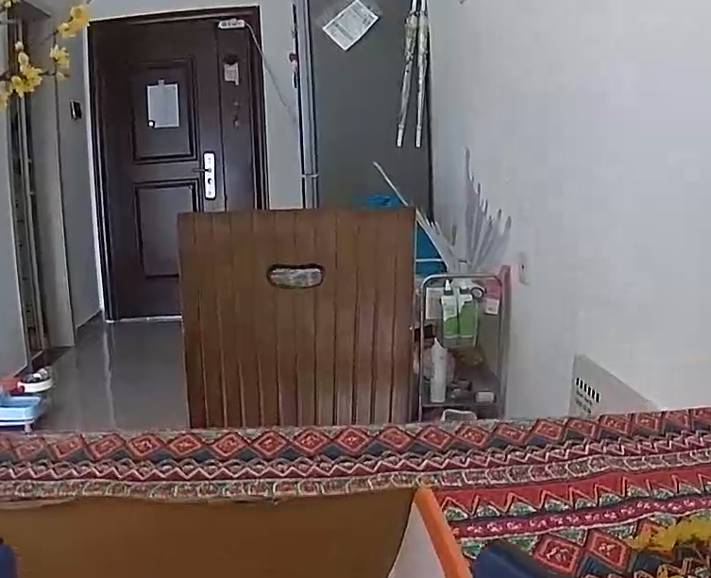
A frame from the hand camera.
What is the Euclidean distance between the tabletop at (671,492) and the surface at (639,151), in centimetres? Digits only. 88.3
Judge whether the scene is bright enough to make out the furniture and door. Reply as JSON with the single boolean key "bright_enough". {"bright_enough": true}
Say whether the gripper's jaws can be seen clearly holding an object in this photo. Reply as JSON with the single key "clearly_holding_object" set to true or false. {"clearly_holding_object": false}
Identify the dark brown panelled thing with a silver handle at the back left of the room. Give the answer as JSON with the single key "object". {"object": "door"}
